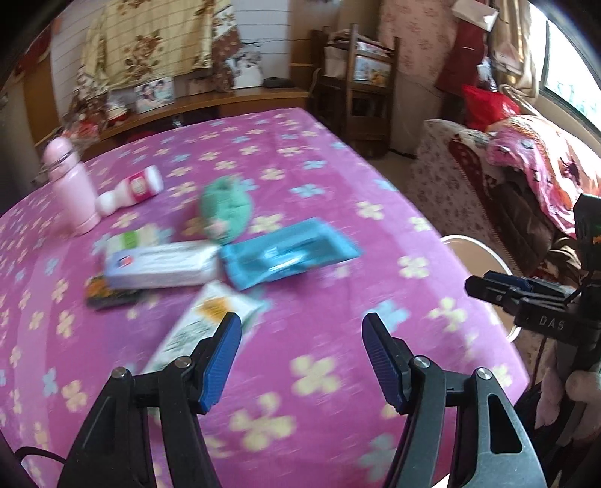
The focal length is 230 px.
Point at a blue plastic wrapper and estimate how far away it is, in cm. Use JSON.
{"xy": [289, 253], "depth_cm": 20.7}
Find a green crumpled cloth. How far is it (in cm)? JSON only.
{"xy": [225, 205], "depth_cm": 23.7}
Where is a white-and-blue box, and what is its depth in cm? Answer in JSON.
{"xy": [162, 265], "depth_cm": 19.6}
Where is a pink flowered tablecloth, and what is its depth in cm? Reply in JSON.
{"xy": [323, 180], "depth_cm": 35.7}
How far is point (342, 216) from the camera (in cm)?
30.0
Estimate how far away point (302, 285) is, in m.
0.227
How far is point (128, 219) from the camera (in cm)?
27.8
